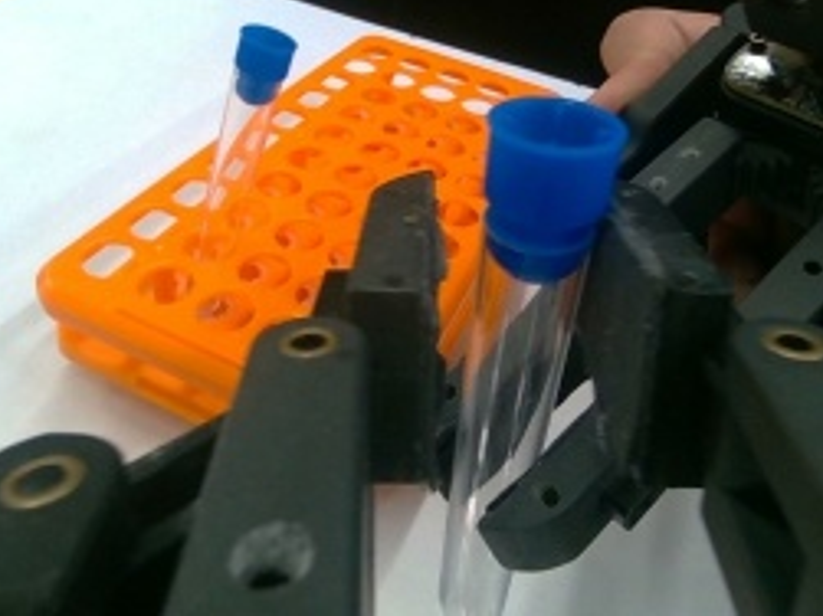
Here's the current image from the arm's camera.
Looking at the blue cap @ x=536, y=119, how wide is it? 0.015 metres
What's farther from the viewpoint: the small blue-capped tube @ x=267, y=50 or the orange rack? the orange rack
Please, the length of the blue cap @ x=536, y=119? 0.022 metres
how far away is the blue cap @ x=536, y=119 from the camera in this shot 0.088 metres
